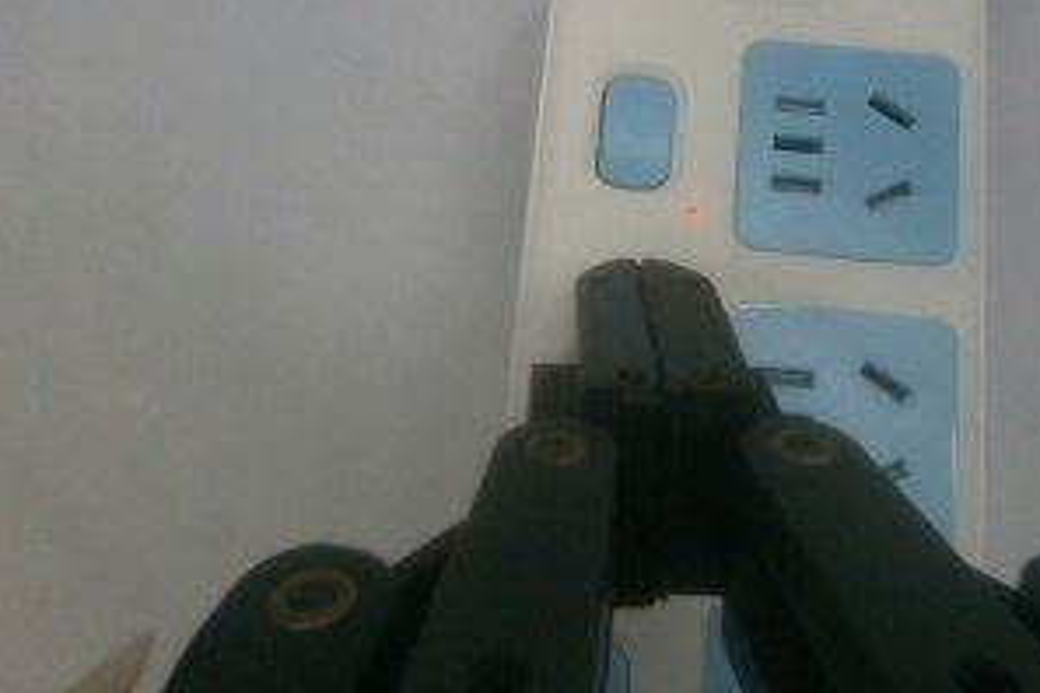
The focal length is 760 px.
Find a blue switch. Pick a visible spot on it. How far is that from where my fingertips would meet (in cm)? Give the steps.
Where the fingertips would meet: pixel (629, 317), depth: about 11.2 cm
Blue switch: pixel (635, 148), depth: about 11.8 cm
Ahead = object depth - fingertip depth = 11.8 - 11.2 = 0.6 cm
Right of the fingertips: about 0.1 cm
Down from the fingertips: about -2.6 cm
Total distance = sqrt(ahead^2 + right^2 + down^2) = sqrt(0.6^2 + 0.1^2 + (-2.6)^2) = 2.7 cm
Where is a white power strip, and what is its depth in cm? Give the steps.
Position in the image: (758, 148)
Edge pixels: (534, 176), (983, 221)
Size in pixels = sqrt((983 - 534)^2 + (221 - 176)^2) = 451 px
True size: about 6.9 cm
Distance = focal length * true size / size in pixels = 760 * 6.9 / 451 = 11.6 cm
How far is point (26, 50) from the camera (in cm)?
15.2
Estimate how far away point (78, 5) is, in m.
0.15
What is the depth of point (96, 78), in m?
0.15
